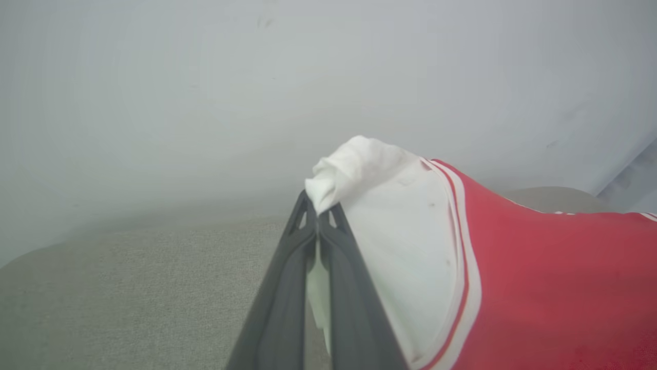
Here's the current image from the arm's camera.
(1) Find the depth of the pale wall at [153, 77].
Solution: about 0.351 m
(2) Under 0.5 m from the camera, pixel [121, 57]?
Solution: yes
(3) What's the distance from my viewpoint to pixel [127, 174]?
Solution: about 0.438 m
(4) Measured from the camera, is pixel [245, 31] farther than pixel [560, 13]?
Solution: no
